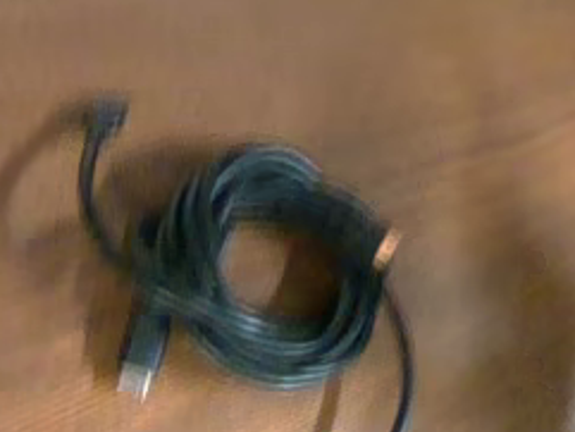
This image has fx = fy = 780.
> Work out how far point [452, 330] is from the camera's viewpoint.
0.374 m
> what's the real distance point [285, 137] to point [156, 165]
0.067 m
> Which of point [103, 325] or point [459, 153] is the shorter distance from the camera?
Point [103, 325]
